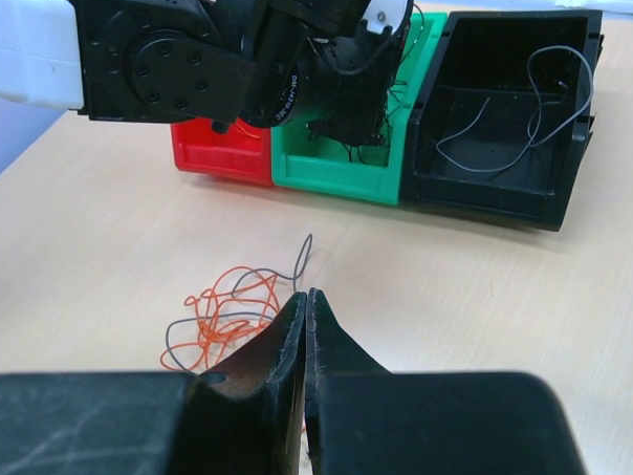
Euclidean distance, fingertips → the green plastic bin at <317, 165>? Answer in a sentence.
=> The distance from the fingertips to the green plastic bin at <317, 165> is 23.0 cm.
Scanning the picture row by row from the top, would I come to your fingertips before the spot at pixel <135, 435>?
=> Yes.
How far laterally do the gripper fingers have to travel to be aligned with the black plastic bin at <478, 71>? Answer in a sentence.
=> The side-to-side move that centers the gripper on the black plastic bin at <478, 71> is 15.6 cm to the right.
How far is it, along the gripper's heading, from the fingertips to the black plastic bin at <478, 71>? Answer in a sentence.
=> Counting only the direction the gripper points, the black plastic bin at <478, 71> is ahead of the jaw tips by 30.1 cm.
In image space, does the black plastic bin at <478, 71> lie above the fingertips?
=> Yes.
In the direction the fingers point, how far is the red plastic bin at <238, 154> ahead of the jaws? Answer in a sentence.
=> Along where the gripper points, the separation between its tips and the red plastic bin at <238, 154> is 23.9 cm.
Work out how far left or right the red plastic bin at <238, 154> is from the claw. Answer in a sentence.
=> For the fingers to line up with the red plastic bin at <238, 154>, the hand should shift 7.4 cm to the left.
